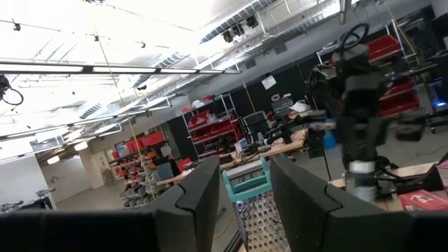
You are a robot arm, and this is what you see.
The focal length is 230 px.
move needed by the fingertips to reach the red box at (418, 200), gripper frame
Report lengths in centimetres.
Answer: Travel 31 cm right, 18 cm down and 21 cm forward.
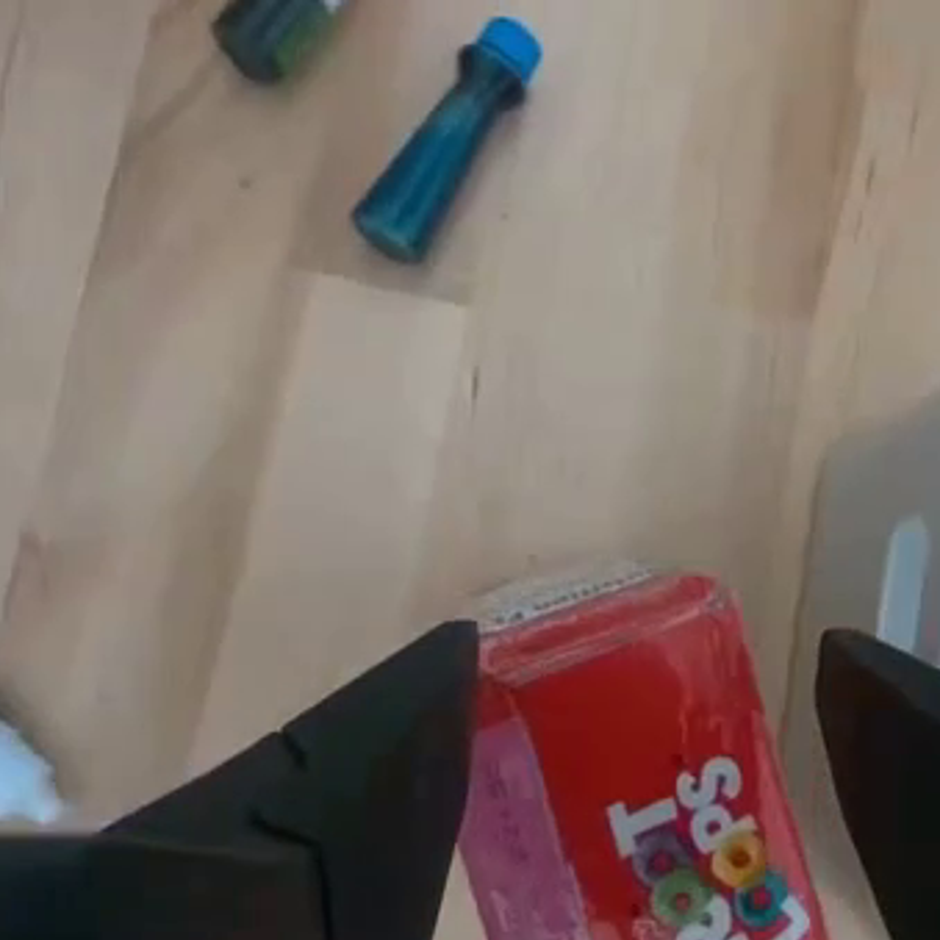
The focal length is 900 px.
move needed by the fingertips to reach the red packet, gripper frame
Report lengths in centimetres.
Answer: Travel 0 cm left, 2 cm down and 1 cm back.
